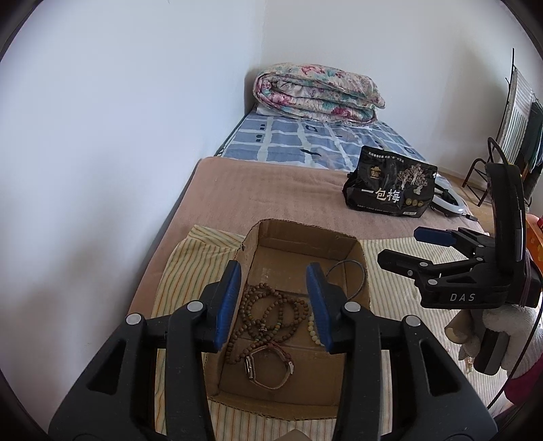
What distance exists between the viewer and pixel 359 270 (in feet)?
0.91

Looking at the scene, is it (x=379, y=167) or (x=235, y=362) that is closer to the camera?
(x=235, y=362)

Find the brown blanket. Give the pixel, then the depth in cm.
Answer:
(265,193), 48.3 cm

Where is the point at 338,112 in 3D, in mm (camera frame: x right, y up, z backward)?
(368, 566, -1029)

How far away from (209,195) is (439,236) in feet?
1.43

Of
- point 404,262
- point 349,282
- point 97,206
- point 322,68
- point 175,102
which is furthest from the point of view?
point 322,68

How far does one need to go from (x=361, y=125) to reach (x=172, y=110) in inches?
42.41

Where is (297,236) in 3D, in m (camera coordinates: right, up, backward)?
(0.041, -0.038, -0.331)

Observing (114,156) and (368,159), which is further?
(368,159)

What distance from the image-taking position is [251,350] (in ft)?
0.67

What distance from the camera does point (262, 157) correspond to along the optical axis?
0.66m

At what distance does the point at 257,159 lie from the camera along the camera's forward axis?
2.091ft

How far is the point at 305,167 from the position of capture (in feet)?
1.93

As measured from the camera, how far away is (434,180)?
41.5cm

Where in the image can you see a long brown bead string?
(268,315)

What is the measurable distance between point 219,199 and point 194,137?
0.625ft

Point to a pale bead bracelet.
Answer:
[314, 331]

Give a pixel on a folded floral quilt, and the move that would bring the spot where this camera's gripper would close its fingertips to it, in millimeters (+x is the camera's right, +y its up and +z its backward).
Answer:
(319, 92), offset (255, 688, -838)

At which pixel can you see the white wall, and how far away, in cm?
[119,136], 22.0 cm

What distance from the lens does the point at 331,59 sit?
1187mm

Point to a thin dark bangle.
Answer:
(353,275)

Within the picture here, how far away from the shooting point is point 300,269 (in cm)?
32.2

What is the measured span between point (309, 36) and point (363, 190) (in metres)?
1.38
